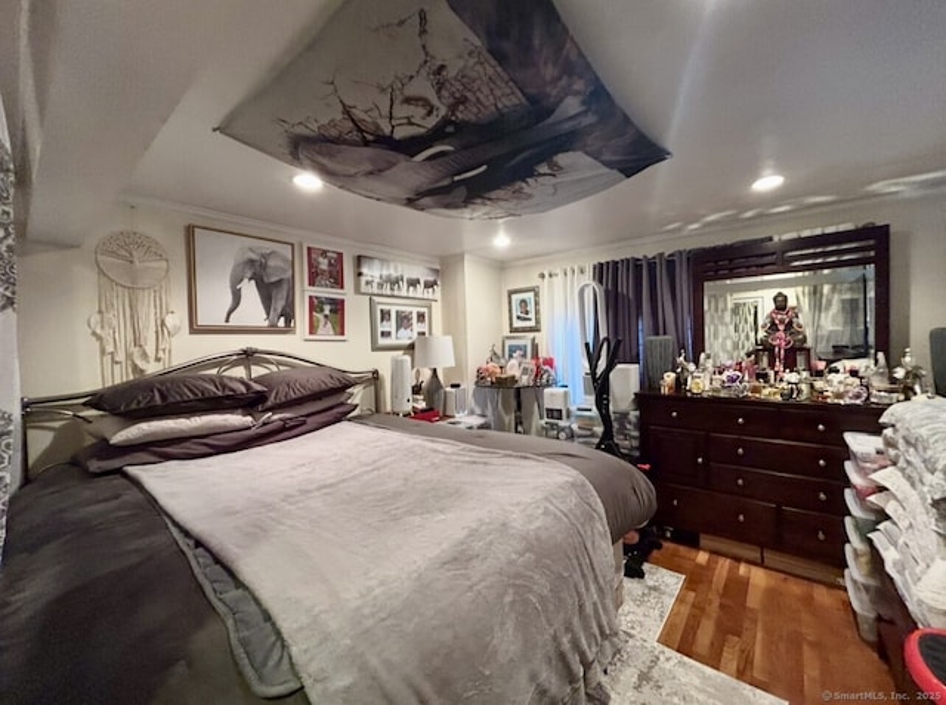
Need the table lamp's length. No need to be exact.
Around 0.5 m, longest side.
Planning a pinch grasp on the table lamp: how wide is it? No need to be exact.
roughly 0.3 m
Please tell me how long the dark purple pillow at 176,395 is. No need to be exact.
I'd put the dark purple pillow at 176,395 at 0.8 m.
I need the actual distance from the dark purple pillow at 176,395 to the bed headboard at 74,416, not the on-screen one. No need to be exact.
Straight line: 0.5 m.
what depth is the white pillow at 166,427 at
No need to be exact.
Depth: 1.9 m.
